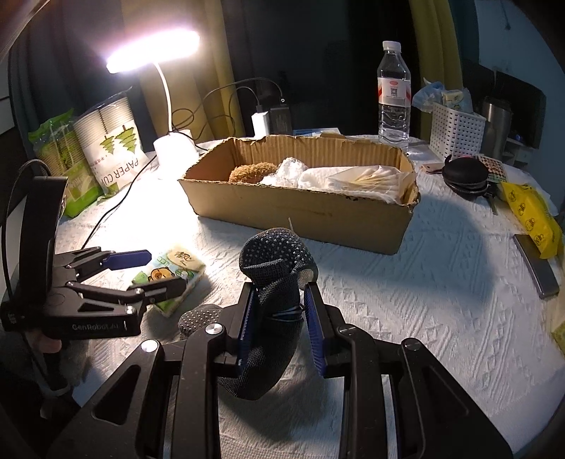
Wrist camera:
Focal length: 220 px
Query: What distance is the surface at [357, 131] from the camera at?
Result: The surface at [357, 131] sits about 82.2 centimeters away.
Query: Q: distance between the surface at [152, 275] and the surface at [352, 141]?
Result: About 27.1 centimeters apart.
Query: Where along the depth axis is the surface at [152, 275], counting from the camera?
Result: The camera is 17.0 centimeters from the surface at [152, 275].
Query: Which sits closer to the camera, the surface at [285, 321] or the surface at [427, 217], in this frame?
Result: That would be the surface at [285, 321].
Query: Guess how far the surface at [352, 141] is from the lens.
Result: Around 25.0 centimeters.
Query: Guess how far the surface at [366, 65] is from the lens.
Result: It's roughly 63.1 centimeters from the lens.
